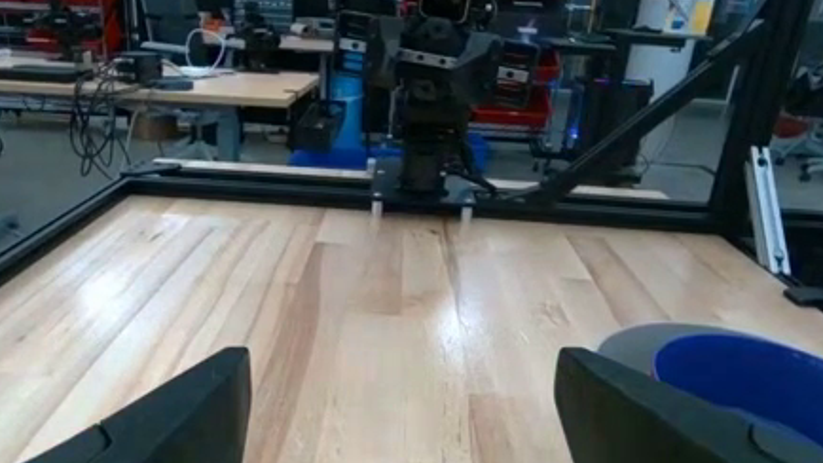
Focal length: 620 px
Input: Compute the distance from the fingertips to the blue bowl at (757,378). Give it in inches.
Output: 13.2 inches
